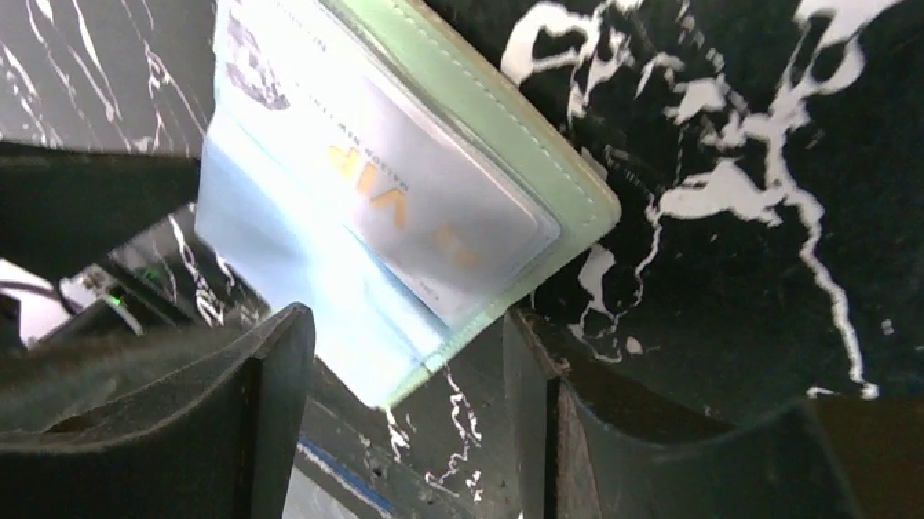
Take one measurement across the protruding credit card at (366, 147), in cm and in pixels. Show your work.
True span ≈ 9.1 cm
Edge pixels: (227, 18), (512, 282)
Apparent span = sqrt((512 - 227)^2 + (282 - 18)^2) = 388 px
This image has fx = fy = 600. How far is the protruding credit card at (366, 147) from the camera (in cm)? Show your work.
Depth = focal length * true span / apparent span = 600 * 9.1 / 388 = 14.1 cm
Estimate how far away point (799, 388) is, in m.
0.11
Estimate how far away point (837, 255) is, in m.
0.09
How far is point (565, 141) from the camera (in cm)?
11.1
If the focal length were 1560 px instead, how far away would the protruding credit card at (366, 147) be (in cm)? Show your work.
Depth = focal length * true span / apparent span = 1560 * 9.1 / 388 = 36.6 cm
